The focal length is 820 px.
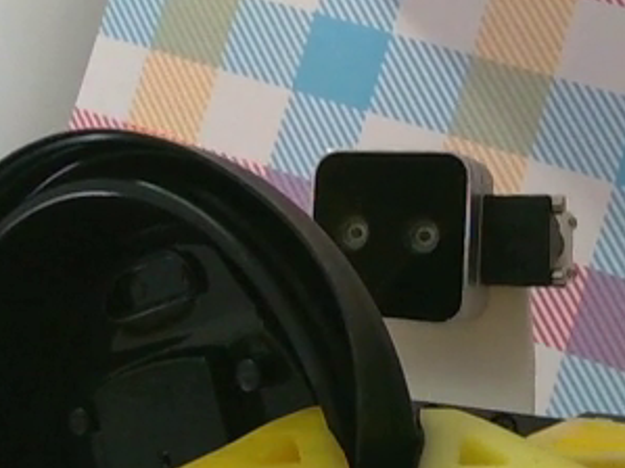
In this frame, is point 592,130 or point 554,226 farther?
point 592,130

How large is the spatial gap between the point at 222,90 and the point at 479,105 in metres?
0.28

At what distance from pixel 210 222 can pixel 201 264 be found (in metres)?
0.02

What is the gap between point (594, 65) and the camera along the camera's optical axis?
2.623 feet

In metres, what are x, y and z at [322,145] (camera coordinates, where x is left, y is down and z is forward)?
(-0.012, -0.096, 0.873)

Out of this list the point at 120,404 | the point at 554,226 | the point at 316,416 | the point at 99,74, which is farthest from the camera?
the point at 99,74

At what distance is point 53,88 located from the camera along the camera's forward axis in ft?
8.11

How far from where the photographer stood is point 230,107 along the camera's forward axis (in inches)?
35.43

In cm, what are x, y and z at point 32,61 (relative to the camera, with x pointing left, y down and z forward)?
(79.8, -49.6, 235.9)

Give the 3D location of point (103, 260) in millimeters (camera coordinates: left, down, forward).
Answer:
(30, 3, 122)

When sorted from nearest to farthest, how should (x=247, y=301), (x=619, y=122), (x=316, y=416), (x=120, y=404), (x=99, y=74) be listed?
(x=316, y=416) → (x=247, y=301) → (x=120, y=404) → (x=619, y=122) → (x=99, y=74)

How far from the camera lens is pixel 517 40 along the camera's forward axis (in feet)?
2.69

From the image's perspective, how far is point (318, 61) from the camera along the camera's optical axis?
2.864 feet

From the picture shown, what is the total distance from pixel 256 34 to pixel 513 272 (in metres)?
0.74

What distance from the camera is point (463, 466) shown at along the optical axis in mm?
78

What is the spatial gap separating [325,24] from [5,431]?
776mm

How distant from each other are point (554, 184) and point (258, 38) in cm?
35.4

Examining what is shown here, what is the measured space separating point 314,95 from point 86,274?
2.523 feet

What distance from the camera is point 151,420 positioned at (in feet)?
0.45

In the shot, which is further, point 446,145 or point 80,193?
point 446,145

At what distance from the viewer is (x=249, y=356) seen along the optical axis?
11.3 cm

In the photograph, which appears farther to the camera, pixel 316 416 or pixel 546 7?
pixel 546 7

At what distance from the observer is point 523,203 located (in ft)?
0.66
